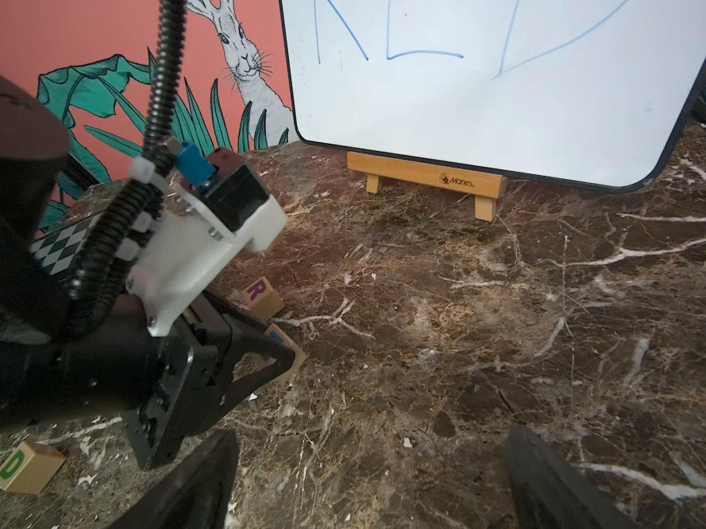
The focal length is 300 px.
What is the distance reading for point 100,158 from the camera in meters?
0.724

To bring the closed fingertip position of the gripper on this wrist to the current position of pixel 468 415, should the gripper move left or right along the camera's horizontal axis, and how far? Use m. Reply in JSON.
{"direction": "right", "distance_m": 0.083}

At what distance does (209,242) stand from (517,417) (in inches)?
9.04

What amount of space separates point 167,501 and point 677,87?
33.9 centimetres

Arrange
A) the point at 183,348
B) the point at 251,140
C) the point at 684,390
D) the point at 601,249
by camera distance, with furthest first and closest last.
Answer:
1. the point at 251,140
2. the point at 601,249
3. the point at 684,390
4. the point at 183,348

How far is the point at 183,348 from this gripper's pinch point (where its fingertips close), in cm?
9.9

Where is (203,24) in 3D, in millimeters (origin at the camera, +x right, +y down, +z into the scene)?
(-254, -382, 527)

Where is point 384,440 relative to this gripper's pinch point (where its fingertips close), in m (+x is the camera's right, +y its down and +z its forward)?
(0.019, 0.074, 0.132)

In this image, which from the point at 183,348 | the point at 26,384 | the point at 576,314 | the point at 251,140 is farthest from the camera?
the point at 251,140

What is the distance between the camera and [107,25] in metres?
0.549

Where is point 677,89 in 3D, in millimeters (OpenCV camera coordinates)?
(225, -113, 198)

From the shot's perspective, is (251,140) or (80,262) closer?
(80,262)

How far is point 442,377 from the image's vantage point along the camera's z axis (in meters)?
0.241

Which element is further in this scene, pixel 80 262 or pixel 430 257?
pixel 430 257

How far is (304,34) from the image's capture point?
1.262 ft

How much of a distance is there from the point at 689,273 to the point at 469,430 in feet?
0.723

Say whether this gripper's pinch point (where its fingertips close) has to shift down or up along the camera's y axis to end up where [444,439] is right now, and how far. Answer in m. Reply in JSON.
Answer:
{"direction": "down", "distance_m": 0.068}

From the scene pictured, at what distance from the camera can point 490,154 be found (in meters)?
0.294

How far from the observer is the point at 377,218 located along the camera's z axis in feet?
1.267

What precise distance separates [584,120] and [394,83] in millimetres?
188

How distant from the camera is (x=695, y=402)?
0.182m

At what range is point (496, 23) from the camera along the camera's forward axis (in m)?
0.251

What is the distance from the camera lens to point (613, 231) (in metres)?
0.273

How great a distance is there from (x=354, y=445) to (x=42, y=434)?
35.6 centimetres

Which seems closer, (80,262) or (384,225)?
(80,262)

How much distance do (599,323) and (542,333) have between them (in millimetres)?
44

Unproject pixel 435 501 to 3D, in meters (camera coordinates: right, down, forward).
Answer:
(0.056, 0.149, 0.194)
